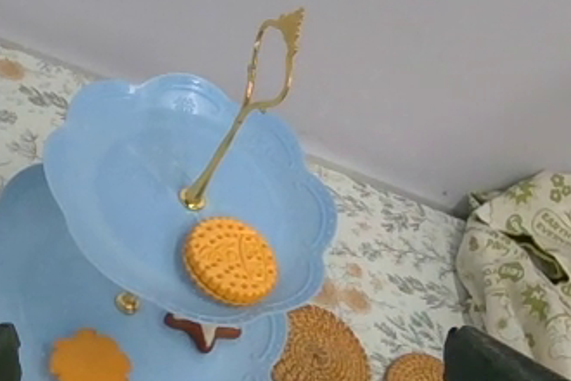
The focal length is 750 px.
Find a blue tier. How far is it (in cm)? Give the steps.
Location: (130, 146)
Edge pixels: (58, 130), (322, 265)
Apparent size = sqrt((322 - 58)^2 + (265 - 130)^2) = 297 px
True size ≈ 14.9 cm
Depth = focal length * true size / apparent size = 750 * 14.9 / 297 = 37.6 cm
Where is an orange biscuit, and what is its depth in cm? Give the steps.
Location: (227, 250)
Edge pixels: (195, 226), (264, 295)
Apparent size = sqrt((264 - 195)^2 + (295 - 226)^2) = 98 px
True size ≈ 4.7 cm
Depth = focal length * true size / apparent size = 750 * 4.7 / 98 = 36.0 cm
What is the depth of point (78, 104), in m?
0.377
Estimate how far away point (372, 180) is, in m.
0.852
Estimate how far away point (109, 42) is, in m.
0.739
